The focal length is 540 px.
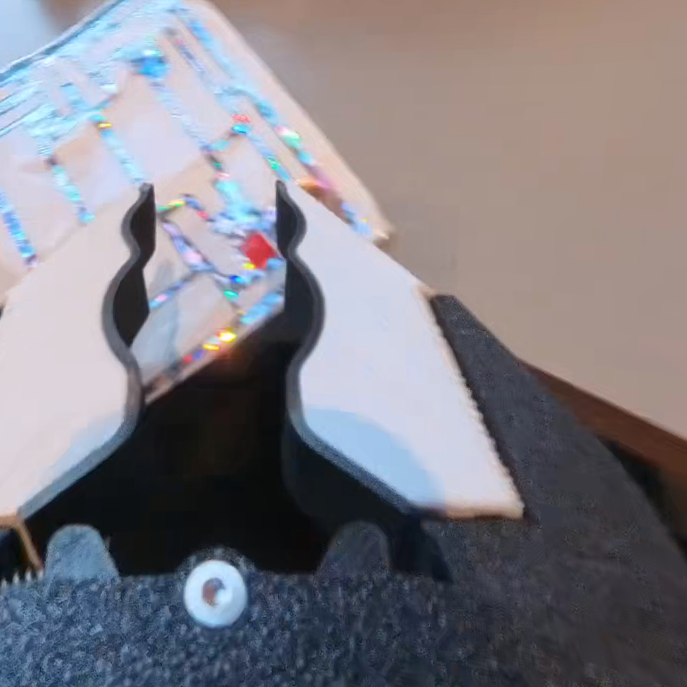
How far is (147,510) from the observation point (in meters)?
0.215

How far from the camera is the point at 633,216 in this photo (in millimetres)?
199

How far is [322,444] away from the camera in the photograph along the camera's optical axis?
75mm

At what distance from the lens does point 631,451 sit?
203 mm

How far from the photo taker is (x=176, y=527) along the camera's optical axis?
219 mm

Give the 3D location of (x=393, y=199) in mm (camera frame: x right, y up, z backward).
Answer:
(15, 53, -197)

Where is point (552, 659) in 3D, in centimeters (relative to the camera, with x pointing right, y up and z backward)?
(1.6, -2.6, -5.9)

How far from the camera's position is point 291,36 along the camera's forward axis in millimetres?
213

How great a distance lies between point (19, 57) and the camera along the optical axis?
0.205m

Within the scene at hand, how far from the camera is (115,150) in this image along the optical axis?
0.196m

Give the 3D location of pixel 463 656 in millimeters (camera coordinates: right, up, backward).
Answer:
(9, -26, -57)

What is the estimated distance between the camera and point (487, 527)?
72 millimetres
